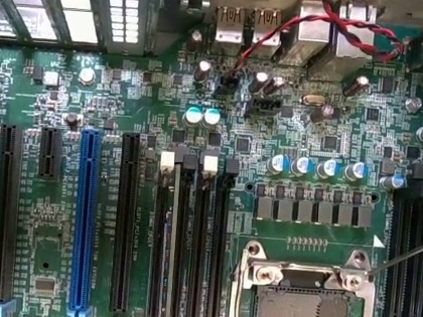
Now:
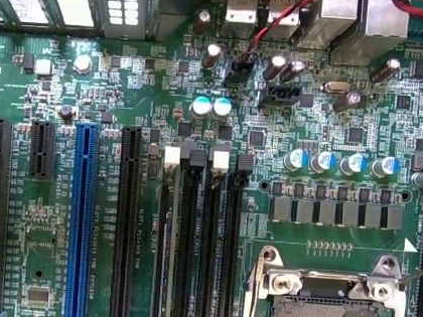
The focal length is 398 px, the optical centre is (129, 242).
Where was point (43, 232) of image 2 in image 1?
[50, 228]
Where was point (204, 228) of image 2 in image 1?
[196, 225]
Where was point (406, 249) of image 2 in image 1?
[375, 244]
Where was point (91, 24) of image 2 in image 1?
[95, 41]
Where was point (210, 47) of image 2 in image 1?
[202, 63]
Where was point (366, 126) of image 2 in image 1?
[339, 135]
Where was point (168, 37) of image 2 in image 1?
[164, 53]
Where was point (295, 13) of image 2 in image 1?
[276, 35]
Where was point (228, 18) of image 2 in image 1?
[217, 38]
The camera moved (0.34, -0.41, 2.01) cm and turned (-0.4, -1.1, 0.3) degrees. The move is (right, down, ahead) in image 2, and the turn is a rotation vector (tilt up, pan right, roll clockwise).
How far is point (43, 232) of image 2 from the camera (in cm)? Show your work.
In image 1: (50, 228)
Lens distortion: small
With the camera's turn undone = (50, 228) rotated by (0.4, 1.1, -0.3) degrees = (58, 226)
Shift in x = 58 - 43 = 15 px
Pixels from centre = 58 - 129 = -71 px
Depth = (focal length · move right - pixels from centre · move ahead) / shift = (398 · 0.34 - (-71) · 2.01) / 15 = (135.32 - (-142.71)) / 15 = 278.03 / 15 = 18.5 cm
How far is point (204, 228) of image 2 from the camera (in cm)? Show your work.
In image 1: (196, 225)
Lens distortion: small
With the camera's turn undone = (196, 225) rotated by (0.4, 1.1, -0.3) degrees = (204, 222)
Shift in y = 222 - 228 = -6 px, too small to triangulate
Depth by eye ≈ 18.3 cm
